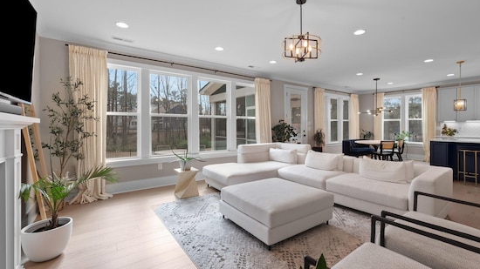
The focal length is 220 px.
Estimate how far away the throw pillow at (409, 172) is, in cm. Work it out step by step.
Edges: (406, 160), (410, 182)
Real size ≈ 29.5 cm
Size in pixels = sqrt((410 - 406)^2 + (182 - 160)^2) = 22 px
Distance = focal length * real size / size in pixels = 220 * 29.5 / 22 = 295.0 cm
